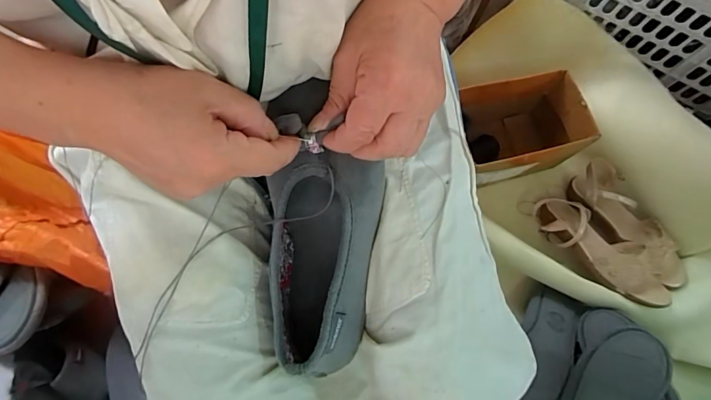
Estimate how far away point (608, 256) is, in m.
0.705
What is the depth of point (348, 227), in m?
0.299
